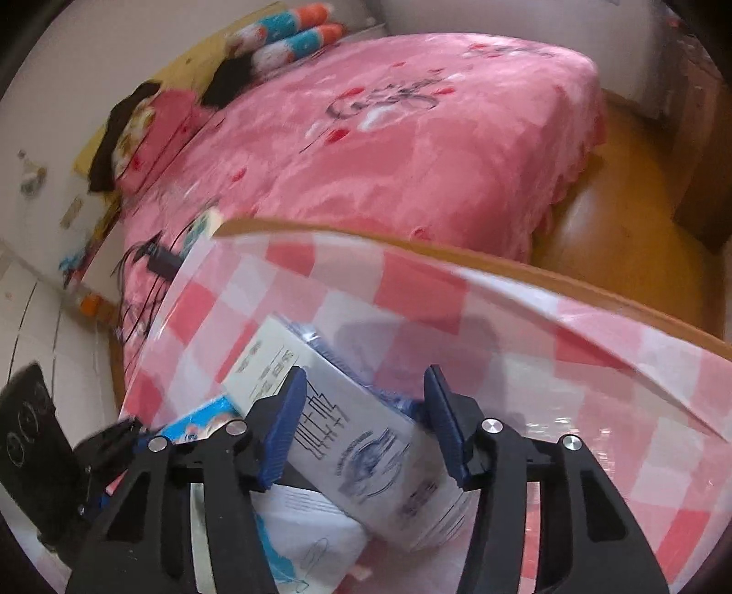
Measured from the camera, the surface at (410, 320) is 0.16 m away.
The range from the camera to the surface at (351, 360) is 0.16 m.
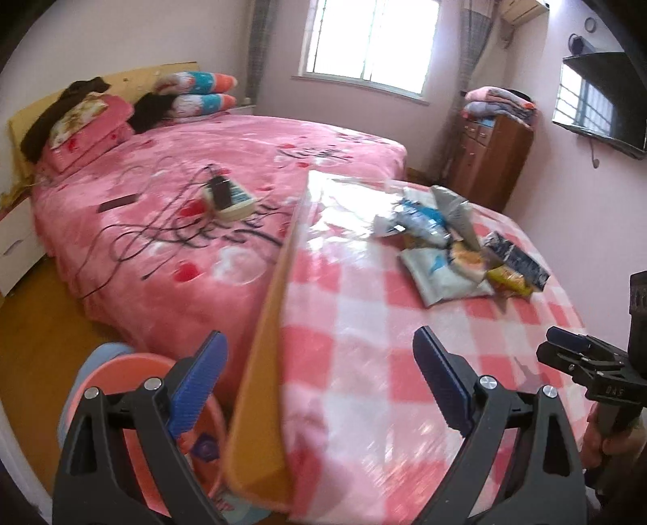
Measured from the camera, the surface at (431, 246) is 0.33 m away.
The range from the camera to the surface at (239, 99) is 2.36 m.
